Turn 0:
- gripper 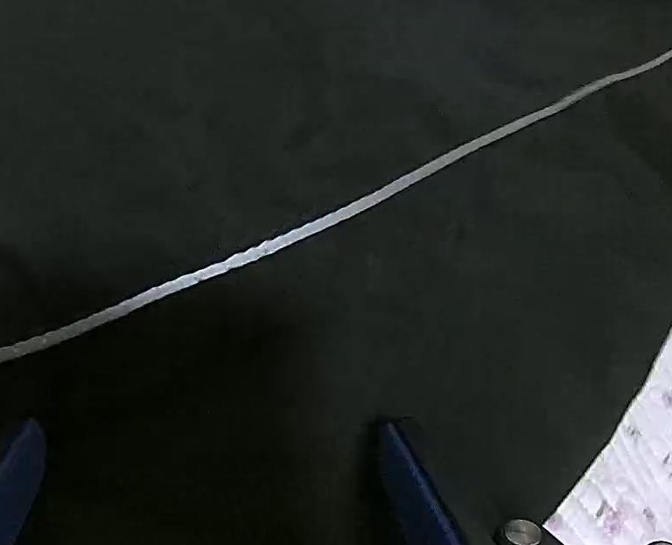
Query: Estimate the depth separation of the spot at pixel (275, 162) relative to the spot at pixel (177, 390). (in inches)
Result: Roughly 0.9 inches
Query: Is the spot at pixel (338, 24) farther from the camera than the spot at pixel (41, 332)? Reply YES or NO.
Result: YES
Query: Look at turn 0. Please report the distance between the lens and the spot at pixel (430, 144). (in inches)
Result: Roughly 6.0 inches
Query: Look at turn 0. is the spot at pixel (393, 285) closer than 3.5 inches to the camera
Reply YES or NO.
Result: NO
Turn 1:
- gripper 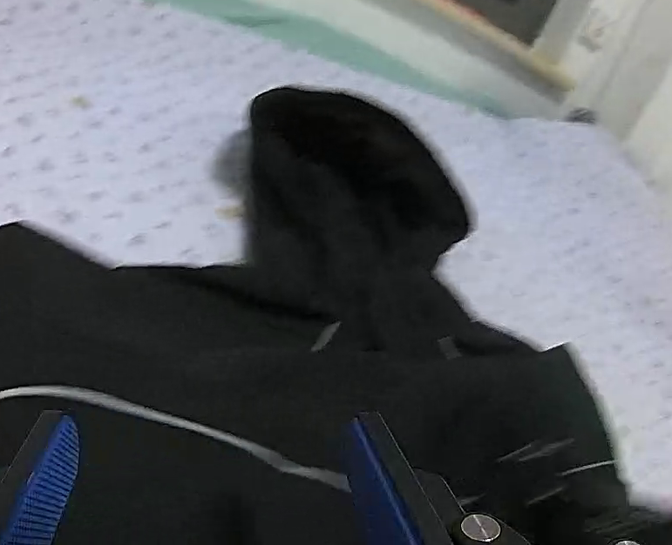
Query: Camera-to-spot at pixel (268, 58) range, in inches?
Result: Roughly 30.0 inches
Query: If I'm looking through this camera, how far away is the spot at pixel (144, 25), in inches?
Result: Roughly 25.7 inches
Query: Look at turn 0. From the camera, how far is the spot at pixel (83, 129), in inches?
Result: Roughly 4.8 inches
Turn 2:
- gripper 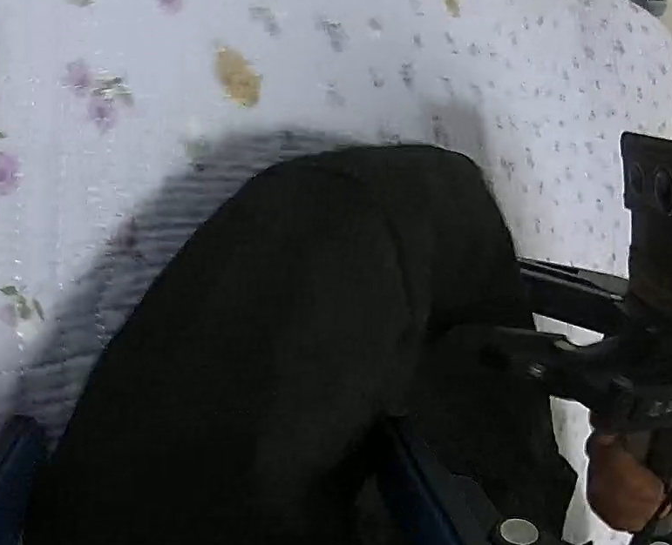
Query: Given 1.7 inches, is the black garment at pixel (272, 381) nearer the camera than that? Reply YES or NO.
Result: NO
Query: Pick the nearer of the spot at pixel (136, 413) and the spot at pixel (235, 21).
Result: The spot at pixel (136, 413)
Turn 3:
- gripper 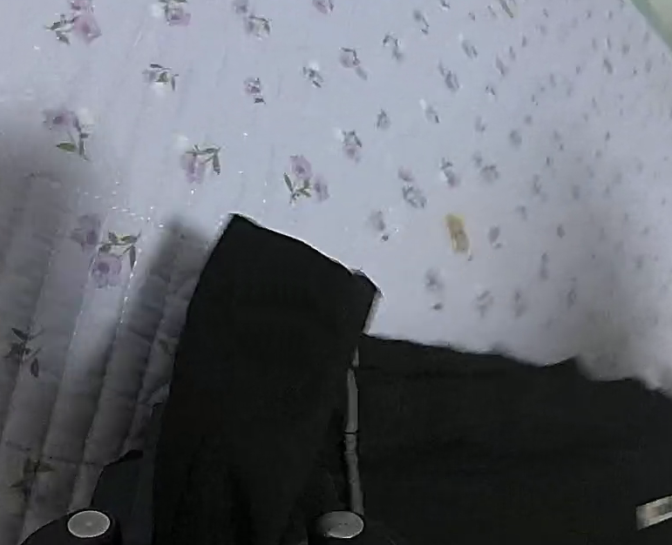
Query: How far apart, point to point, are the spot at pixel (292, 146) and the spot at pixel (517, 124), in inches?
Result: Roughly 7.0 inches
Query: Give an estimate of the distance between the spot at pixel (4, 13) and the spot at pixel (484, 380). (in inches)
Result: Roughly 8.2 inches
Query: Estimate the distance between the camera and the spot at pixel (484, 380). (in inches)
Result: Roughly 8.2 inches
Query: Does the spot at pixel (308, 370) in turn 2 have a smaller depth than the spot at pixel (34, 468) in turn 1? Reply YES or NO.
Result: NO
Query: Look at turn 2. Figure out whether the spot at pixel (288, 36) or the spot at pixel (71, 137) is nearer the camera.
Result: The spot at pixel (71, 137)
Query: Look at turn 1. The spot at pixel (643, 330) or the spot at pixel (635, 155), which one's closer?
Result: The spot at pixel (643, 330)
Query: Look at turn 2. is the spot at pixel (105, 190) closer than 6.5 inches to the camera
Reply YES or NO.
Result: YES
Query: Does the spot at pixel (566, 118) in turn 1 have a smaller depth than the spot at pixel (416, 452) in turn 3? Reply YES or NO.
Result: NO
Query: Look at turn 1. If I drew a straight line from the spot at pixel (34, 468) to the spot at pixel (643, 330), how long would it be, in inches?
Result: Roughly 32.4 inches
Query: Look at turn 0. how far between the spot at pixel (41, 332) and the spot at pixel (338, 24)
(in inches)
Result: Roughly 4.8 inches
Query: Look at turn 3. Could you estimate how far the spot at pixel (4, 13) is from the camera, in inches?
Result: Roughly 4.3 inches
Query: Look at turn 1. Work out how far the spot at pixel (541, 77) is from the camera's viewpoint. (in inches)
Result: Roughly 43.3 inches
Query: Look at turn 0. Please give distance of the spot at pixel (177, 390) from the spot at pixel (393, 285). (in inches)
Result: Roughly 2.3 inches
